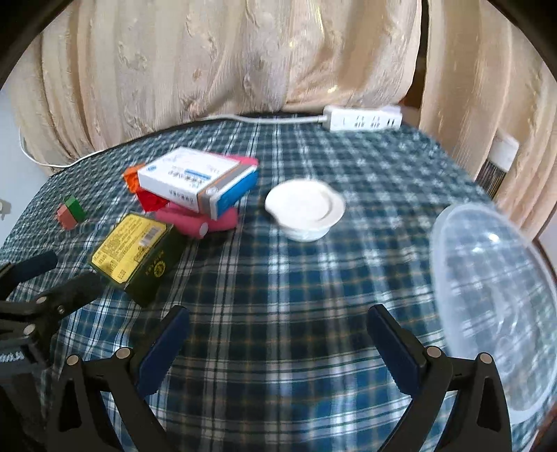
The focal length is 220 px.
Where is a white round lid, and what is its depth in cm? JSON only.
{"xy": [302, 204], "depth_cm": 17.7}
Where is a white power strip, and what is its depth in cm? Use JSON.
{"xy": [341, 118], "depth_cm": 33.1}
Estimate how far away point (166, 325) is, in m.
0.080
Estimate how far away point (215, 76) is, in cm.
32.6
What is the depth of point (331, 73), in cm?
34.3
